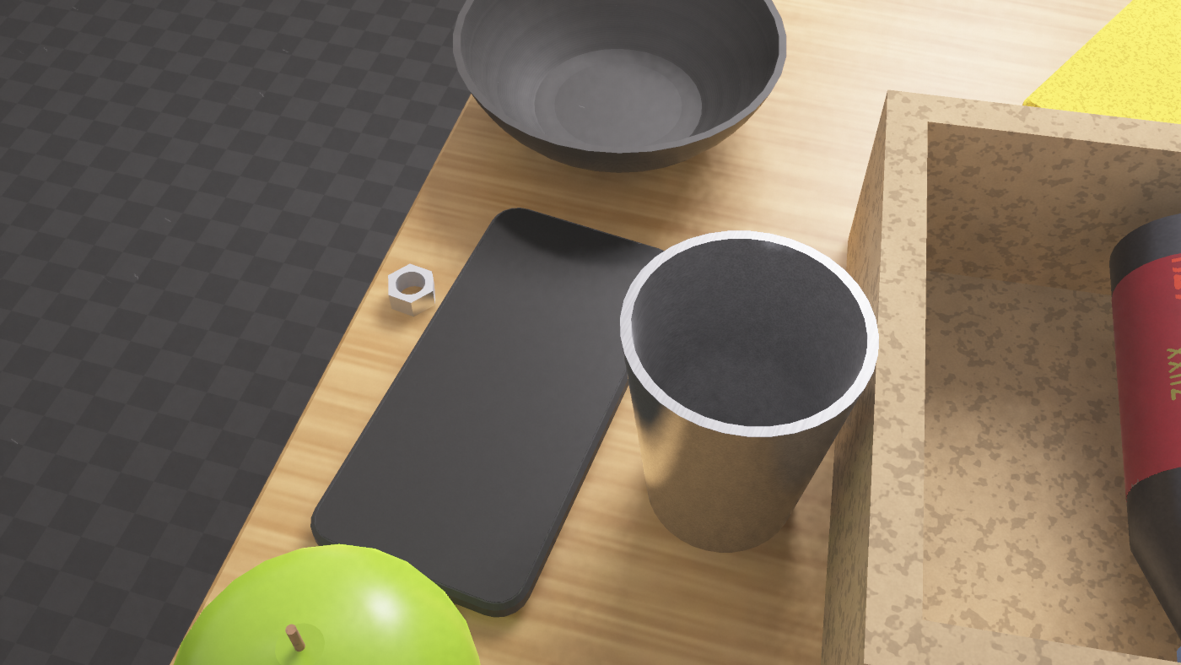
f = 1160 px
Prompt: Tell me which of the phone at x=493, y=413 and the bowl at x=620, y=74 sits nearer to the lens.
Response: The phone, it seems.

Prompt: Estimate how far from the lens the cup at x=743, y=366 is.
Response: The camera is 37.0 centimetres from the cup at x=743, y=366.

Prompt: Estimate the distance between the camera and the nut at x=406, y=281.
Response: Depth: 42.9 centimetres.

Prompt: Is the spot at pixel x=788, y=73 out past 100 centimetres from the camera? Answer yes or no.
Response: No.

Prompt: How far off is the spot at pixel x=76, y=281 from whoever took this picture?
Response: Roughly 143.7 centimetres from the viewpoint.

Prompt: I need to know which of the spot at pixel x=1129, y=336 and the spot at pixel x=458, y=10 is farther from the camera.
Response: I'd go with the spot at pixel x=458, y=10.

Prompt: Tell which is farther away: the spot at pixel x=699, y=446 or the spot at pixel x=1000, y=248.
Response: The spot at pixel x=1000, y=248, I'd say.

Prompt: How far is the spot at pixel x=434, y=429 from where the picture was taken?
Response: Close to 38.5 centimetres.

